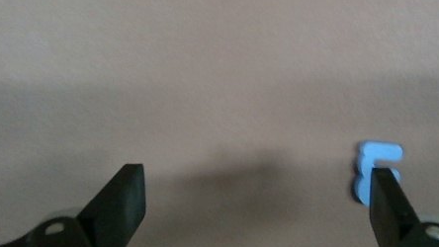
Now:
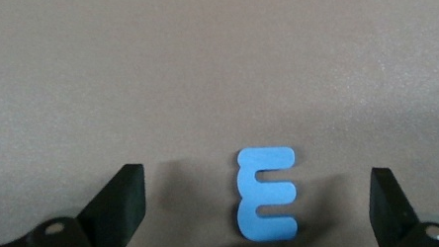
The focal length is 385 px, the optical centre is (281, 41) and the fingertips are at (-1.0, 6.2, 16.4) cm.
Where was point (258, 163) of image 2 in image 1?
[376, 154]
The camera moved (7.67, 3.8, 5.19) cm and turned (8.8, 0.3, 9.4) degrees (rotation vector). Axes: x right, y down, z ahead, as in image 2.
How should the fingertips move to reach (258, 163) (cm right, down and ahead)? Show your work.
In image 1: (376, 154)
Lens distortion: small
With the camera's turn undone = (376, 154) rotated by (-8.8, -0.3, -9.4) degrees = (402, 203)
Shift in x = 402 - 258 = 144 px
Pixels from centre = 402 - 281 = 121 px
Depth = (focal length * move right - pixels from centre * move ahead) / shift = (385 * 7.67 - 121 * 5.19) / 144 = (2952.95 - 627.99) / 144 = 2324.96 / 144 = 16.1 cm
Right of the camera = (x - centre x) * depth / focal length = (258 - 281) * 16.1 / 385 = -1.0 cm
Down from the camera = (y - centre y) * depth / focal length = (163 - 41) * 16.1 / 385 = 5.1 cm
From the fingertips = (right, down, depth) - fingertips = (-1.0, 5.1, 16.1) - (-1.0, 6.2, 16.4) = (0.0, -1.1, -0.3) cm
Between the fingers? maybe
